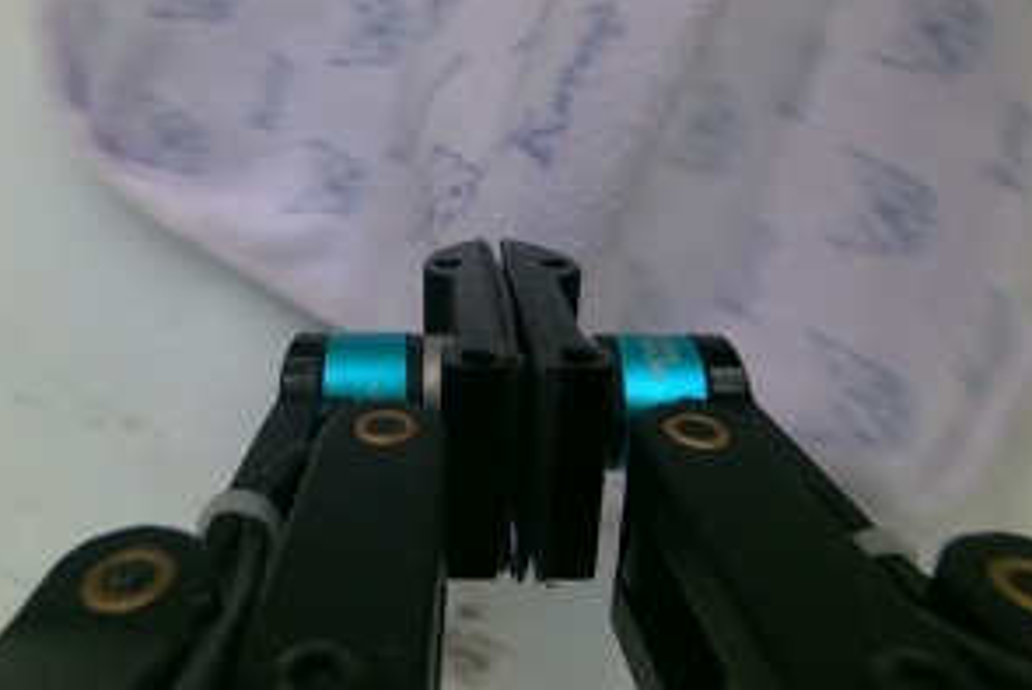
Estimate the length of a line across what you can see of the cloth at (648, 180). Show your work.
Physical size ≈ 28.1 cm
Opposite edges: (110, 180), (1030, 180)
Size in pixels = 1030 - 110 = 920 px
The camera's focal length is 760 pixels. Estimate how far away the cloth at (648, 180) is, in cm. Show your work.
Distance = focal length · physical size / size in pixels = 760 · 28.1 / 920 = 23.2 cm
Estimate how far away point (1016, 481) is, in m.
0.201
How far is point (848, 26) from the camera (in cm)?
22.9
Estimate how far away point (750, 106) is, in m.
0.229
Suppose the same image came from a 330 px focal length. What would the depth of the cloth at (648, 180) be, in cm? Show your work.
Distance = focal length · physical size / size in pixels = 330 · 28.1 / 920 = 10.1 cm
